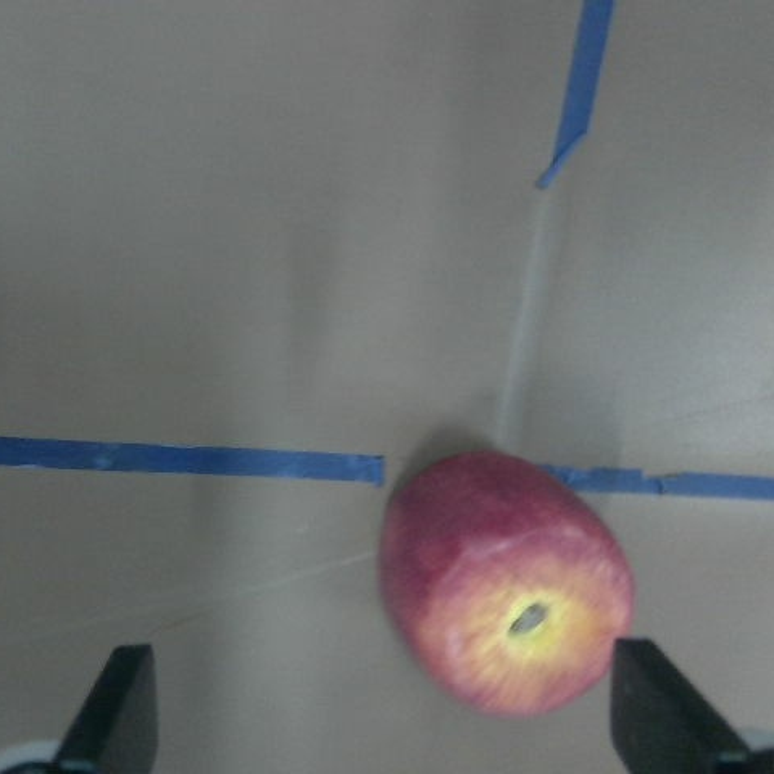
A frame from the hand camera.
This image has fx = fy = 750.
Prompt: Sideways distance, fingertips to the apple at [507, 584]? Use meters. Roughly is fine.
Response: right: 0.04

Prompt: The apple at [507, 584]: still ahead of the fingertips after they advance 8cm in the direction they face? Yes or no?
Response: no

